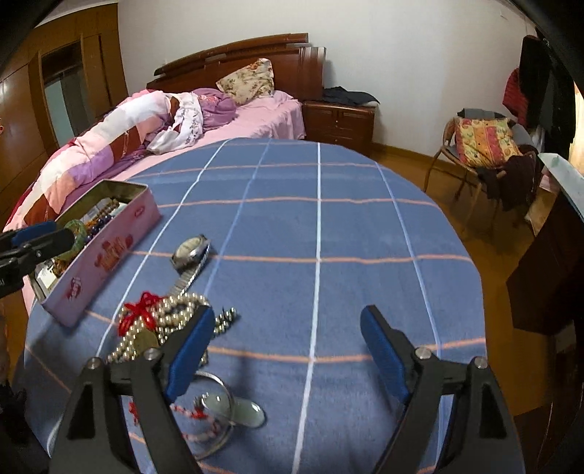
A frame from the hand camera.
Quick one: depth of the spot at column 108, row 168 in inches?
Around 28.6 inches
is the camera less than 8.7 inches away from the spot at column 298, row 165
Nope
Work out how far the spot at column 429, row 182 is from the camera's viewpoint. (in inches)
Around 54.6 inches
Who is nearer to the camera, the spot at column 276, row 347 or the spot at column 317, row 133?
The spot at column 276, row 347
